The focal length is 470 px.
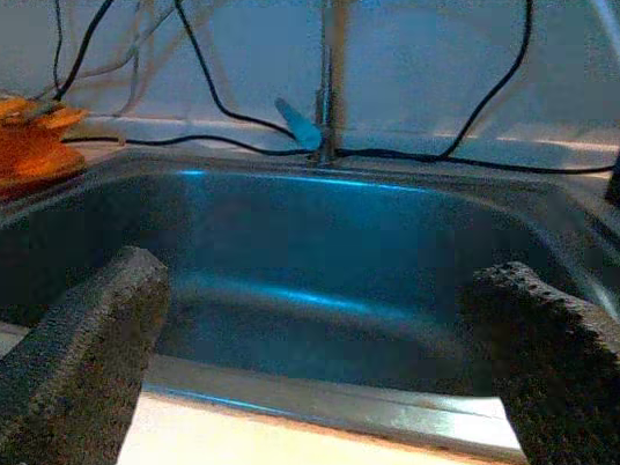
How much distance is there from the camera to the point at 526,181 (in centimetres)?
51.8

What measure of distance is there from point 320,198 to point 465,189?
15.6 cm

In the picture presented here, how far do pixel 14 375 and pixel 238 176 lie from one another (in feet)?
1.638

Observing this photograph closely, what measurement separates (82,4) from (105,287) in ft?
2.123

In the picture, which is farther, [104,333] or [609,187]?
[609,187]

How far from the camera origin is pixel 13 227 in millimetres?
391

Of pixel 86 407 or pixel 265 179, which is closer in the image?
pixel 86 407

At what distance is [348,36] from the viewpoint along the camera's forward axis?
55.0 cm

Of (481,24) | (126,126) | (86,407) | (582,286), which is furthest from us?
(126,126)

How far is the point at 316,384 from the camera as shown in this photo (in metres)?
0.199

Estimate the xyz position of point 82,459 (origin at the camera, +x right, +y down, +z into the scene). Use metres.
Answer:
(-0.032, 0.032, 0.063)

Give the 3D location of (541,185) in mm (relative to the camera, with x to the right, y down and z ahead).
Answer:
(249, -50, 510)

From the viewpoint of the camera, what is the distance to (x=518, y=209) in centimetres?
44.9

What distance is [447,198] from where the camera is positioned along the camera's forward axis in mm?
492

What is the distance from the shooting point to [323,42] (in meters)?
0.520

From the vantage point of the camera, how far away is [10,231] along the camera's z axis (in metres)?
0.388

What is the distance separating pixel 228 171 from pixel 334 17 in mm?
208

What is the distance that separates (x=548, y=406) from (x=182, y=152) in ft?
1.917

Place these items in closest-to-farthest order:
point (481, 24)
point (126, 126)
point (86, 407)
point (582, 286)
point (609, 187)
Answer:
point (86, 407)
point (582, 286)
point (609, 187)
point (481, 24)
point (126, 126)

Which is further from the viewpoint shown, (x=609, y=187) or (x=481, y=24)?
(x=481, y=24)

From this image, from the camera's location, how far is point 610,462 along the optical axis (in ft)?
0.212

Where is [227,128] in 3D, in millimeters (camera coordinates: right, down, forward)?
(-113, -140, 623)

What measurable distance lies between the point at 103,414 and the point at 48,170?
0.520 m
